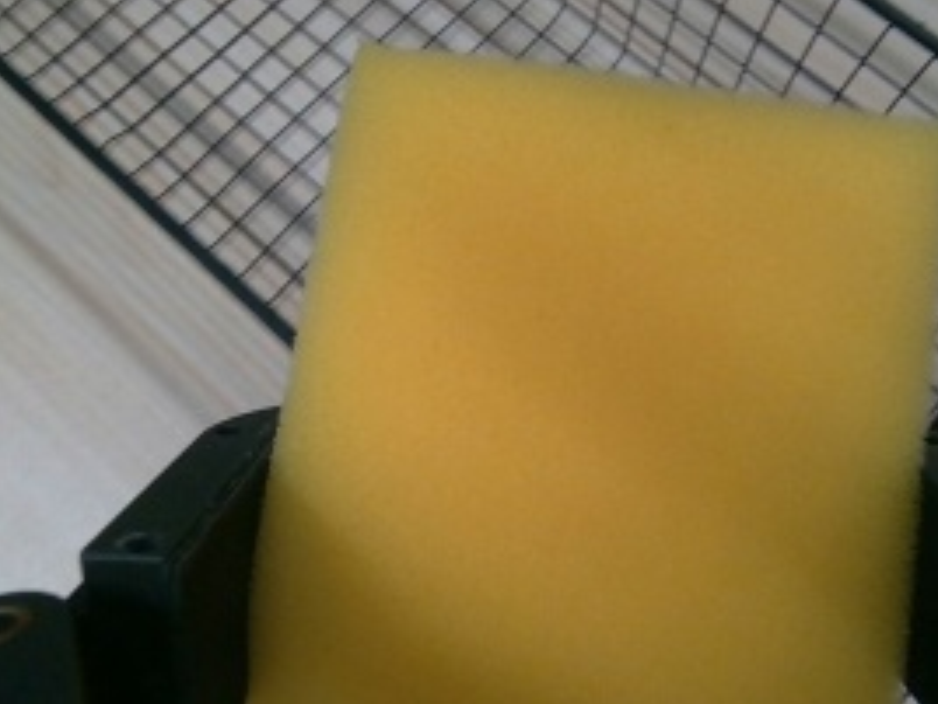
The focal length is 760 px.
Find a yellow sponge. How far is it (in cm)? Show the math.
Location: (579, 586)
Endpoints: (281, 429), (912, 486)
Size in pixels = √((912 - 281)² + (486 - 429)²) = 634 px
Real size ≈ 6.2 cm
Depth = focal length × real size / size in pixels = 760 × 6.2 / 634 = 7.4 cm
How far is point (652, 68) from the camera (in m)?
0.250
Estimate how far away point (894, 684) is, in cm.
7.3
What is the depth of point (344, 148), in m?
0.076
